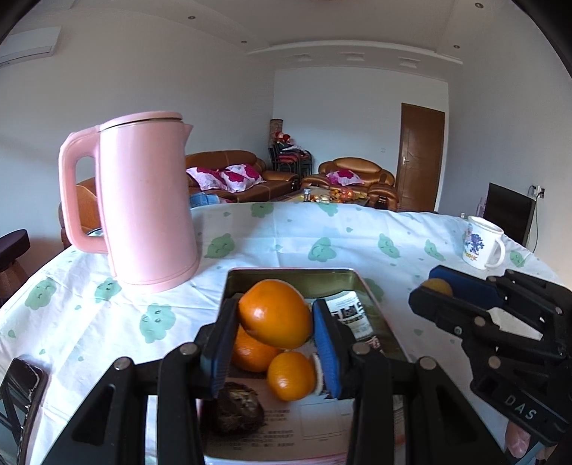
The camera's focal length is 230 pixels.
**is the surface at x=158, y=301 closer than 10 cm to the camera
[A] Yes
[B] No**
B

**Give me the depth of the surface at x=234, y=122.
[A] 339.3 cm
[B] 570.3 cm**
A

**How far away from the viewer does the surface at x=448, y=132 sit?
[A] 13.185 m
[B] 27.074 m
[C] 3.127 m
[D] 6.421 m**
C

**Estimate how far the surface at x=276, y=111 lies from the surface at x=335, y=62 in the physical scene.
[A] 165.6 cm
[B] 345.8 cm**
A

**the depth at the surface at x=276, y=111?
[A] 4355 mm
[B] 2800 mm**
A

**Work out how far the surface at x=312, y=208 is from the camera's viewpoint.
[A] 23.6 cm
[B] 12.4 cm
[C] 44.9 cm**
C

